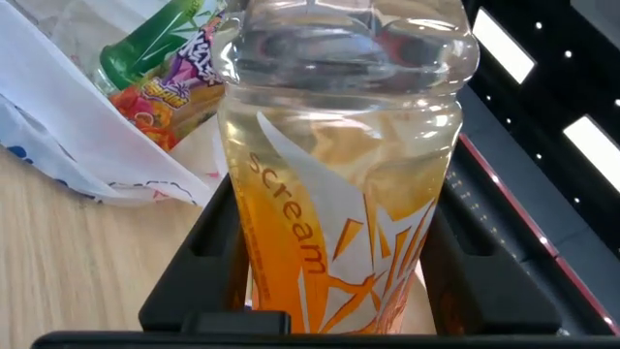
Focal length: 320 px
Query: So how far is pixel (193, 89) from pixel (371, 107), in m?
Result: The vector from pixel (193, 89) to pixel (371, 107) has a length of 0.212 m.
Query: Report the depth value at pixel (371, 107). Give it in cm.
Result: From the lens, pixel (371, 107) is about 7.0 cm away.
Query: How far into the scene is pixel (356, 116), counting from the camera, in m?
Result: From the viewpoint of this photo, pixel (356, 116) is 0.069 m away.
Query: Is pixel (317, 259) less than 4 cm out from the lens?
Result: No
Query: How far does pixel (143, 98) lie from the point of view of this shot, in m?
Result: Pixel (143, 98) sits 0.248 m from the camera.
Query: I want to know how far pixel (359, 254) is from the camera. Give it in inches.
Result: From where the picture was taken, pixel (359, 254) is about 3.1 in away.
